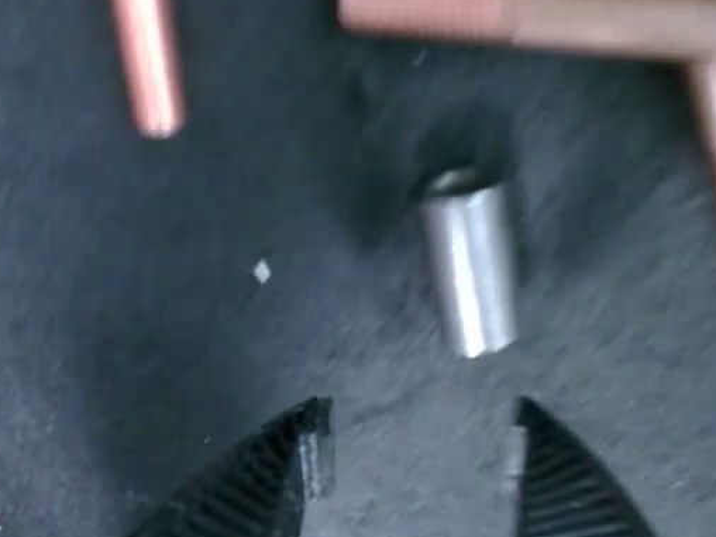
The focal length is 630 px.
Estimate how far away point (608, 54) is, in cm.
11.5
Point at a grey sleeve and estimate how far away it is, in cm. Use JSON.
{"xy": [468, 265], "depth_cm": 12.4}
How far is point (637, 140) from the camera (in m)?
0.123
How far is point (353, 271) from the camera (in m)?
0.143
